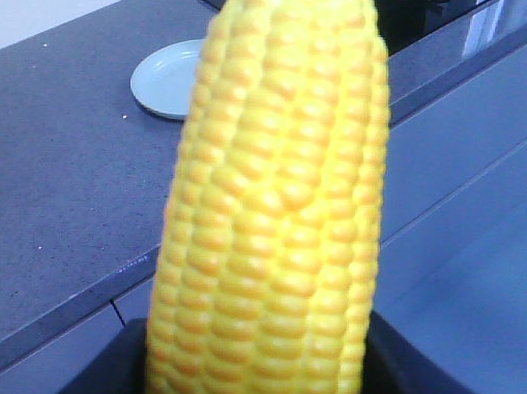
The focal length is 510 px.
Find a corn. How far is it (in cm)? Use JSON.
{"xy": [267, 271], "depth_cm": 9.2}
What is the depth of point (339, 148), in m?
0.10
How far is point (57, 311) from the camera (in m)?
0.57
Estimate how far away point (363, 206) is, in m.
0.10
